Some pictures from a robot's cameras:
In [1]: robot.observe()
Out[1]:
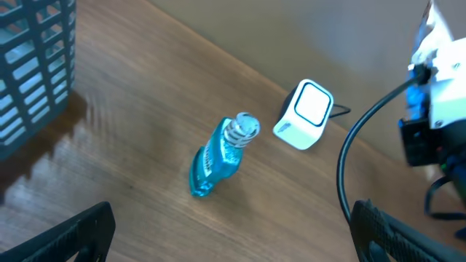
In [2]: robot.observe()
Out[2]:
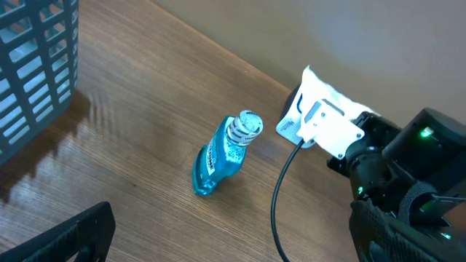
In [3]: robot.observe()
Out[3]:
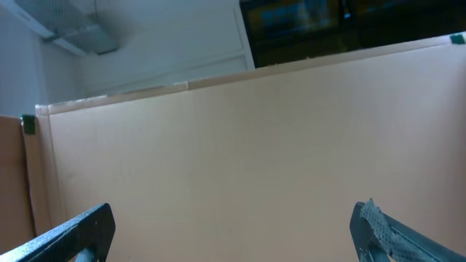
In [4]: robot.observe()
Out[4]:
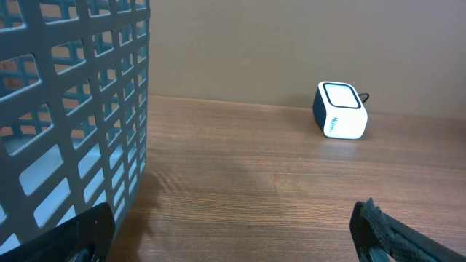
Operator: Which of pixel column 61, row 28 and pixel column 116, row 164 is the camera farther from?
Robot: Pixel column 116, row 164
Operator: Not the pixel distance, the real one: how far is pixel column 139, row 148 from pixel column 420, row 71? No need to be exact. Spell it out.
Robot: Seventy centimetres
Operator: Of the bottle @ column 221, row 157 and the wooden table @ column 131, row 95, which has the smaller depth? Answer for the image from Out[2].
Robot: The bottle
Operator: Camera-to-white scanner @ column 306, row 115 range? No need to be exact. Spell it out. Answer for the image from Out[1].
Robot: Forty-eight centimetres
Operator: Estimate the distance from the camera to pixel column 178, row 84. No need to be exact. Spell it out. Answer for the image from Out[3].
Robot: Eighty-three centimetres
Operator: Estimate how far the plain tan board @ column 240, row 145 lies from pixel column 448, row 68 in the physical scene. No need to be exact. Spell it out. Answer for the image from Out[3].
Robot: Seventy-nine centimetres
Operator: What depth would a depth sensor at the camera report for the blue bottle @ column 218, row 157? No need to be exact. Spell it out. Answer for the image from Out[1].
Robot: Twenty-eight centimetres
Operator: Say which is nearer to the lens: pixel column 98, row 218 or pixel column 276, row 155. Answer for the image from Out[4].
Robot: Pixel column 98, row 218
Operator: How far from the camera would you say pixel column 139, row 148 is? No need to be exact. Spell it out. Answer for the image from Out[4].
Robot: Twenty-seven centimetres
